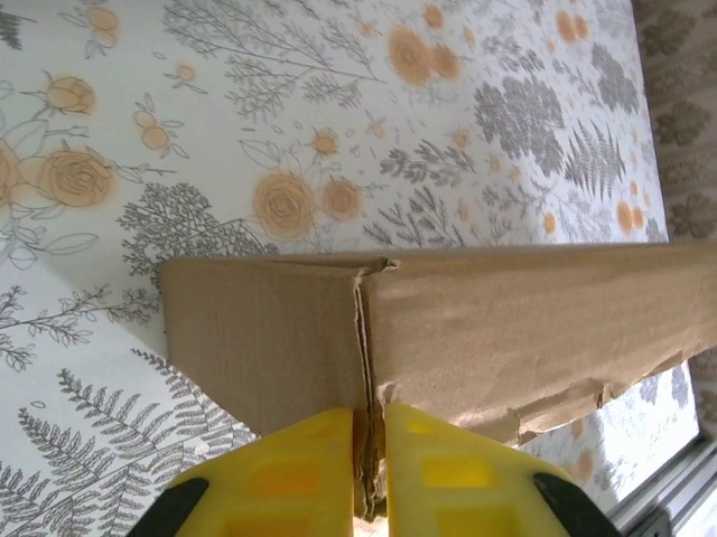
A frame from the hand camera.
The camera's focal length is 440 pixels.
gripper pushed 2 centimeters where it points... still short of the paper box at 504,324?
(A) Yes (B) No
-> A
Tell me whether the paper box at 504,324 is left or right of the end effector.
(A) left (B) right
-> B
